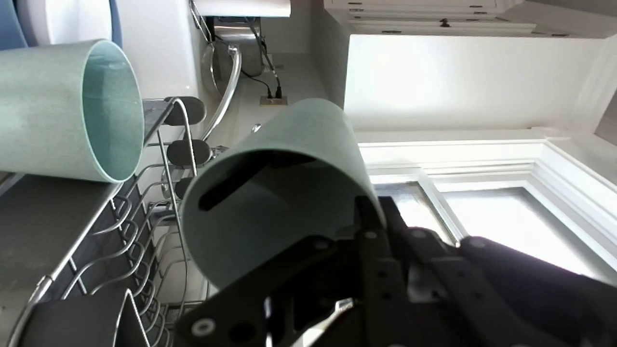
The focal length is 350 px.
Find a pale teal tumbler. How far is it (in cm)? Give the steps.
Pixel: (71, 109)
Endpoints: (72, 44), (72, 178)
Size in pixels = 178 − 44 = 134 px
Real size ≈ 7.6 cm
Depth = focal length × real size ÷ size in pixels = 350 × 7.6 ÷ 134 = 19.9 cm
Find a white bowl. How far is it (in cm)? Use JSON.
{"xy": [56, 20], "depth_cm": 28.4}
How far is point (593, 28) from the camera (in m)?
1.309
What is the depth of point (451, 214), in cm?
102.6
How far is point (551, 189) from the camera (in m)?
1.200
